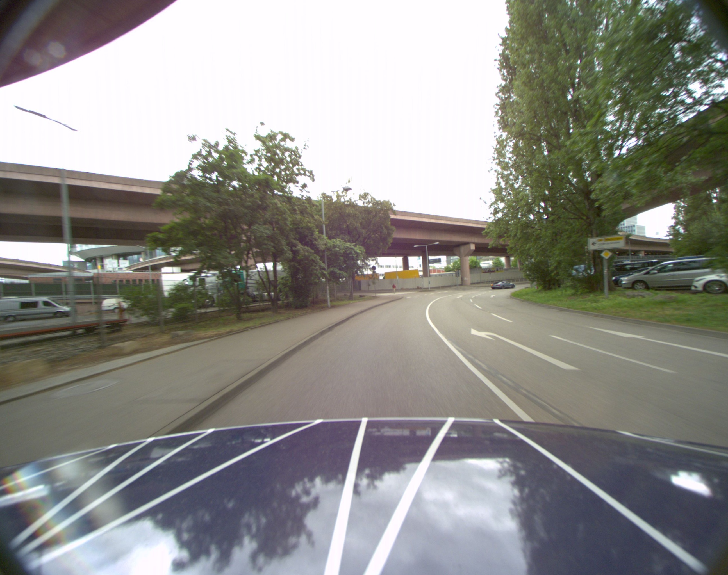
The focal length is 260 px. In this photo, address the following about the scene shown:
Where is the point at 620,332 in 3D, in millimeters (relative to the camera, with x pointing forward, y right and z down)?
(8082, 8065, 1344)

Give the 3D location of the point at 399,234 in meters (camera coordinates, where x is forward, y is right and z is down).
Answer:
(50.14, 6.67, -10.95)

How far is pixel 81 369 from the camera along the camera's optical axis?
19.3 feet

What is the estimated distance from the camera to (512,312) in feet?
45.1

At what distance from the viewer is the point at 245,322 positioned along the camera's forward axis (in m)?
12.9

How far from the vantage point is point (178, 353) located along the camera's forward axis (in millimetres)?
6563

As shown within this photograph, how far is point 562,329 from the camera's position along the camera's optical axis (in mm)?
8791

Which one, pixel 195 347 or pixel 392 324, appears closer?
pixel 195 347

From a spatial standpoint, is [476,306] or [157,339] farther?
[476,306]

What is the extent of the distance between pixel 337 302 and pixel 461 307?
11235mm

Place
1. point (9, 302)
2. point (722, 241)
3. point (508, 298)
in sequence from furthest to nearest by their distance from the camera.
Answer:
1. point (508, 298)
2. point (722, 241)
3. point (9, 302)

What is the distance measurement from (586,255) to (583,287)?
2.08 metres

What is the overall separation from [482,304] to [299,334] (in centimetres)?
1446

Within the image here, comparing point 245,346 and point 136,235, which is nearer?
point 245,346

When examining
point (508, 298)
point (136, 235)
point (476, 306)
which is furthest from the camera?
point (136, 235)

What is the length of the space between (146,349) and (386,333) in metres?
7.48

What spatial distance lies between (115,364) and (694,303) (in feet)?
63.6

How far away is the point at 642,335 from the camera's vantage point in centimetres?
755

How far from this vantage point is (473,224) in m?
54.1

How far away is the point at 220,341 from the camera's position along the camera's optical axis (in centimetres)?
794

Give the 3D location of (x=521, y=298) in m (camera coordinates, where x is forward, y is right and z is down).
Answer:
(21.37, 13.03, 0.65)

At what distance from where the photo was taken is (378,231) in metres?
27.9

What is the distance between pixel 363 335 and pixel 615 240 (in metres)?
15.4
